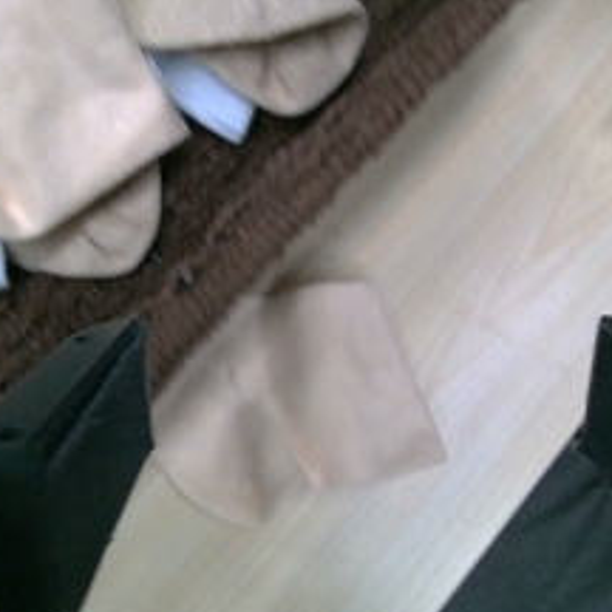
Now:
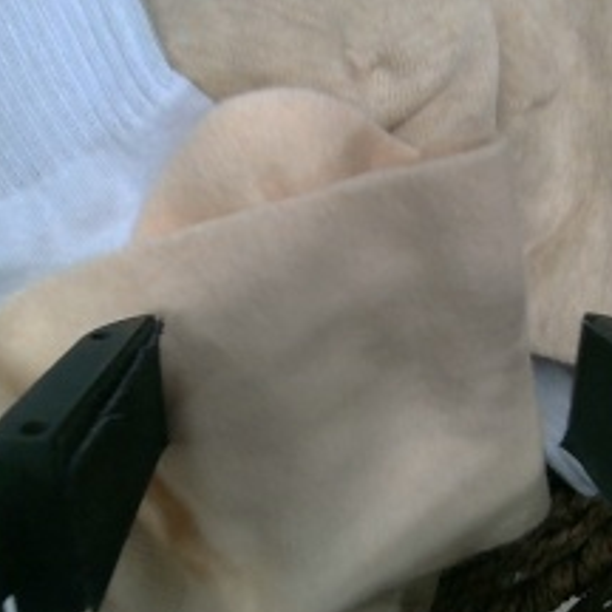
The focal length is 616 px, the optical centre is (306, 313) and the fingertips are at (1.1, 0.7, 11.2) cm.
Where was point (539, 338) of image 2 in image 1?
[154, 36]
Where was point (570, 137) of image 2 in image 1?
out of view
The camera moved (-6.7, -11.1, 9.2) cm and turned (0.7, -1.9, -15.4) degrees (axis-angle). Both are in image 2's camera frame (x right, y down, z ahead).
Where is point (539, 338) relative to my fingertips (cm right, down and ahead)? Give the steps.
Match in image 1: (154, 36)
Lens distortion: small
With the camera's turn undone = (154, 36) rotated by (-0.7, 1.9, 15.4) degrees = (253, 19)
Shift in y = 19 − 338 = -319 px
Pixels from centre = 19 − 313 = -294 px
Depth = (focal length × move down − pixels from centre × move ahead) ÷ shift = (616 × (-11.1) − (-294) × 9.2) ÷ (-319) = (-6837.6 − (-2704.8)) ÷ (-319) = -4132.8 ÷ (-319) = 13.0 cm
Right of the camera = (x − centre x) × depth ÷ focal length = (539 − 306) × 13.0 ÷ 616 = 4.9 cm
Down from the camera = (y − centre y) × depth ÷ focal length = (338 − 313) × 13.0 ÷ 616 = 0.5 cm
Offset = (right, down, depth) − fingertips = (4.9, 0.5, 13.0) − (1.1, 0.7, 11.2) = (3.8, -0.2, 1.8) cm
Is that point where the fingertips would close? no
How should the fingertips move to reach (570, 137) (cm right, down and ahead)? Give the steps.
Match in image 1: out of view, so can't triangulate
Depth ≈ 12.8 cm
Right of the camera = (x − centre x) × depth ÷ focal length = (570 − 306) × 12.8 ÷ 616 = 5.5 cm
Down from the camera = (y − centre y) × depth ÷ focal length = (137 − 313) × 12.8 ÷ 616 = -3.7 cm
Offset = (right, down, depth) − fingertips = (5.5, -3.7, 12.8) − (1.1, 0.7, 11.2) = (4.4, -4.4, 1.6) cm
Is that point where the fingertips would close? no
